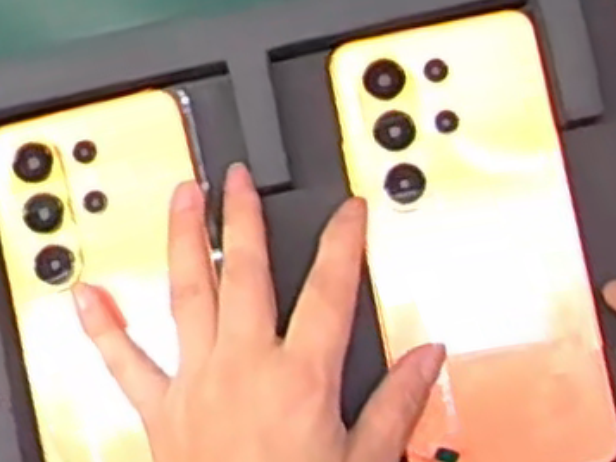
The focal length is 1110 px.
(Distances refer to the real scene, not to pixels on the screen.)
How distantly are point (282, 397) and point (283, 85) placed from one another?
0.122 meters

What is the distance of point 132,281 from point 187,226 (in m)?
0.034

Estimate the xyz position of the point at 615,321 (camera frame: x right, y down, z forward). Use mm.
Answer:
(111, 33, 406)

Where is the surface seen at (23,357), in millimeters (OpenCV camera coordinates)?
(-107, 48, 417)

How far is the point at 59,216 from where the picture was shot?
0.420 m

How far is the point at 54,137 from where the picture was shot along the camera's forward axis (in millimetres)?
422

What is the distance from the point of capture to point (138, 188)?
1.389ft

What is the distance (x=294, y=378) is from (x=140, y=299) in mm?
81

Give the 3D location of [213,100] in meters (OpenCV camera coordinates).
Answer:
(-0.037, -0.051, 0.434)

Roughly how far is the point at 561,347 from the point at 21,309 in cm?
20.1

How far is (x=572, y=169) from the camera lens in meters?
0.421

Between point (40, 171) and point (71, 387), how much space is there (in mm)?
82

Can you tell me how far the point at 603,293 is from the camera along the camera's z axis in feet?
1.363

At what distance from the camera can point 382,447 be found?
379 mm

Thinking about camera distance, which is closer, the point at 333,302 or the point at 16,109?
the point at 333,302

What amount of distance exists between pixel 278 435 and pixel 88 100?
0.150 meters

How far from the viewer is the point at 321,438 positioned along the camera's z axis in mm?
369

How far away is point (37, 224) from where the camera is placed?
1.369 feet

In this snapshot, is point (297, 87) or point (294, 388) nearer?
point (294, 388)

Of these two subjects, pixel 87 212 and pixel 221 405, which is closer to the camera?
pixel 221 405

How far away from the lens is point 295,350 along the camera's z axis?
0.375 m
